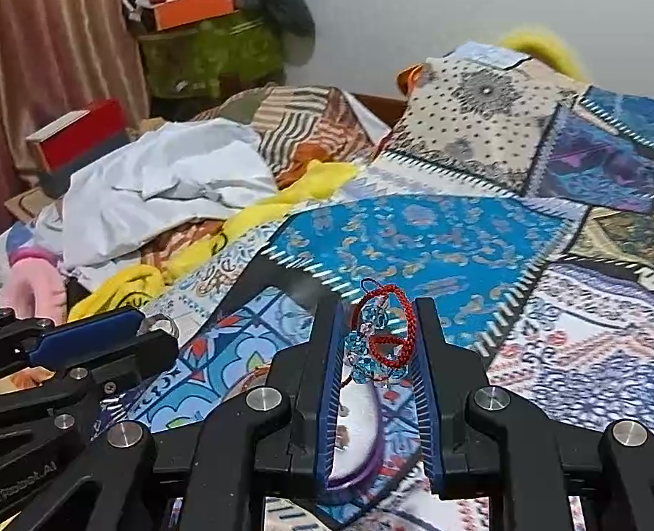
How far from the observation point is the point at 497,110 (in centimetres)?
59.1

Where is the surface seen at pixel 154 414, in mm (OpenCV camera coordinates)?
(-122, 107, 292)

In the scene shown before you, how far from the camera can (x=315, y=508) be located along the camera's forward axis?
232mm

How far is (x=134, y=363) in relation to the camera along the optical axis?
0.17m

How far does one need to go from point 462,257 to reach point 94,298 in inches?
19.62

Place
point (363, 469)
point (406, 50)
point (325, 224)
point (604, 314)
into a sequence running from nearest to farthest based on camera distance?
1. point (363, 469)
2. point (604, 314)
3. point (325, 224)
4. point (406, 50)

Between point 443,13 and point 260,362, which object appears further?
point 443,13

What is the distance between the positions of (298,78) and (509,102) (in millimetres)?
1386

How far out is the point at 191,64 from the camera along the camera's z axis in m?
1.44

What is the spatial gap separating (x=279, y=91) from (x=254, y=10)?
1.845 ft

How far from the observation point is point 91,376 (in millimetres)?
148

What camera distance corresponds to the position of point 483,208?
1.502 ft

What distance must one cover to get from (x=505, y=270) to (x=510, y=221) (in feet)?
0.36

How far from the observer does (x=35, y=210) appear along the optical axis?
3.348 feet

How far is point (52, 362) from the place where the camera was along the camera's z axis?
0.17 m

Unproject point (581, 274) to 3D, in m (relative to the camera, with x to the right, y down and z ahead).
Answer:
(0.213, 0.013, 0.339)

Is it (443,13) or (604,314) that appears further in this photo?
(443,13)

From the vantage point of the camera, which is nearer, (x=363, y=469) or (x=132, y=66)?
(x=363, y=469)

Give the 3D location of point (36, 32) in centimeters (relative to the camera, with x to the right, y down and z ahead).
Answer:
(-112.7, -81.3, 127.5)

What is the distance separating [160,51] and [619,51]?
160.7cm

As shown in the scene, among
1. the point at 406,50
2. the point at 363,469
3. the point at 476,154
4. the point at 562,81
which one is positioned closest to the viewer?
the point at 363,469

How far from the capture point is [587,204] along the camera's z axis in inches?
18.14
